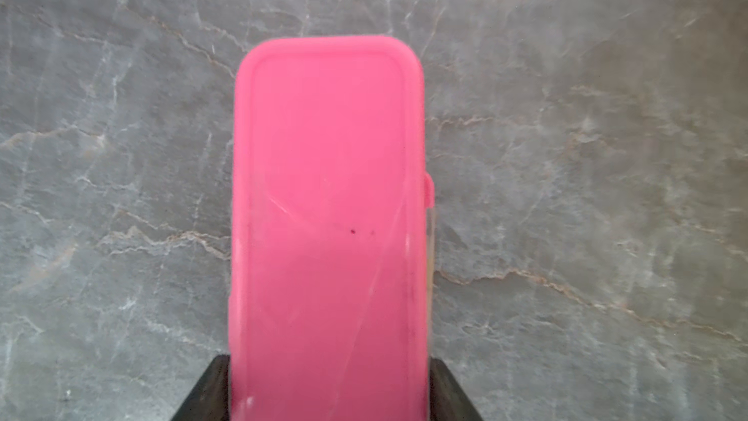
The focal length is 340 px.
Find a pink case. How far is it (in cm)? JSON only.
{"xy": [328, 224], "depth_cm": 7.9}
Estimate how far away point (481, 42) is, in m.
0.138
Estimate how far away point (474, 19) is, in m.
0.139
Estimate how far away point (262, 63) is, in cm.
8.5
